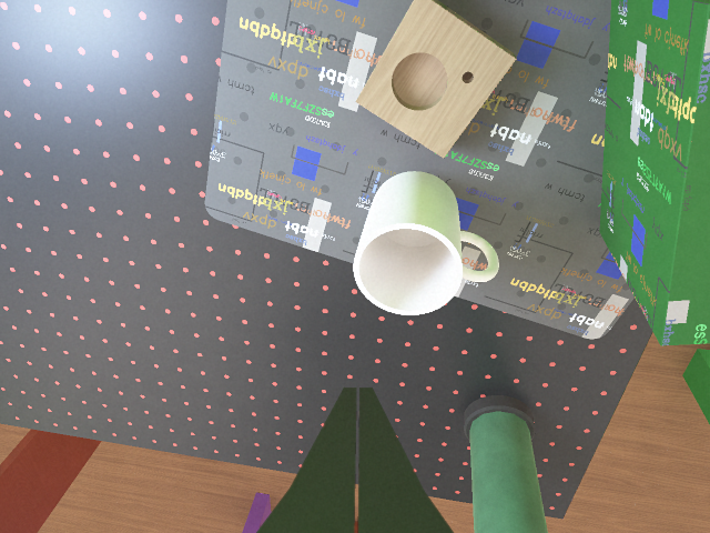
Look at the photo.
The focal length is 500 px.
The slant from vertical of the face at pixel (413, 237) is 90°.
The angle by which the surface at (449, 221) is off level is 89°.
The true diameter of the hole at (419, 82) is 4.7 cm.
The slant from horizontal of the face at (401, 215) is 90°.
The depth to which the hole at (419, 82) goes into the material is 1.4 cm.
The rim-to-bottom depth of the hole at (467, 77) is 1.3 cm.
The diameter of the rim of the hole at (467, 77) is 0.9 cm.
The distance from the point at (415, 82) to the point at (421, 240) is 16.4 cm.
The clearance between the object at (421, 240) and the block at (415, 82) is 2.8 cm.
